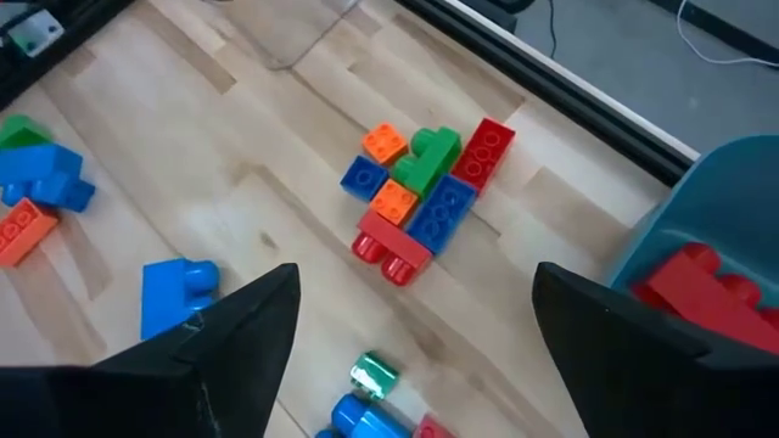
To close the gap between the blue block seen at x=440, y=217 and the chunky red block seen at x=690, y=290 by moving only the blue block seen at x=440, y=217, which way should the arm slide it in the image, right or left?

Right.

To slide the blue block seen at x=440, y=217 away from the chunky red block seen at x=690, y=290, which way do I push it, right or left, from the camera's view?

Left.

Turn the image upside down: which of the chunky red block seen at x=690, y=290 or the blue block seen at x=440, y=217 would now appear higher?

The chunky red block.

